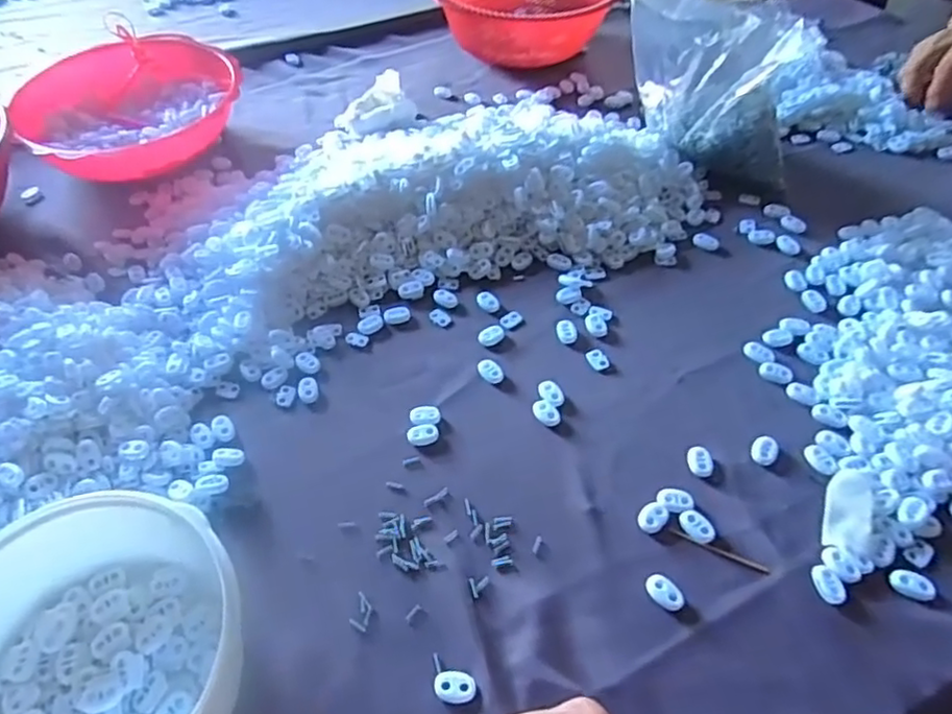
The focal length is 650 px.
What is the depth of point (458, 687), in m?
0.370
